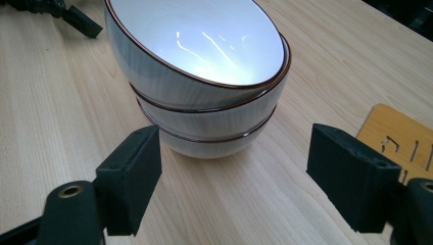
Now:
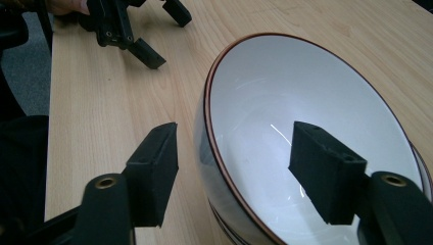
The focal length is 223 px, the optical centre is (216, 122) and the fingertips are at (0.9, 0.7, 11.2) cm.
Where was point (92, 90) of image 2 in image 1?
[30, 60]
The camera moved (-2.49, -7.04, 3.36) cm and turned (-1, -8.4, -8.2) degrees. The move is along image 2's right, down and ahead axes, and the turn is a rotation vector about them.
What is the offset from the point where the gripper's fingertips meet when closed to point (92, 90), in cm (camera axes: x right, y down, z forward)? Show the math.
Match in image 1: (30, 60)
Lens distortion: small
Corrected for the turn = (30, 60) rotated by (1, 8.4, 8.2) degrees = (88, 41)
Shift in y = 41 − 90 = -49 px
Pixels from centre = 41 − 122 = -81 px
Depth = (focal length × move down − pixels from centre × move ahead) / shift = (223 × (-7.04) − (-81) × 3.36) / (-49) = (-1569.92 − (-272.16)) / (-49) = -1297.76 / (-49) = 26.5 cm
Right of the camera = (x − centre x) × depth / focal length = (92 − 216) × 26.5 / 223 = -14.7 cm
Down from the camera = (y − centre y) × depth / focal length = (90 − 122) × 26.5 / 223 = -3.8 cm
Offset = (right, down, depth) − fingertips = (-14.7, -3.8, 26.5) − (0.9, 0.7, 11.2) = (-15.6, -4.5, 15.3) cm
Is that point where the fingertips would close? no
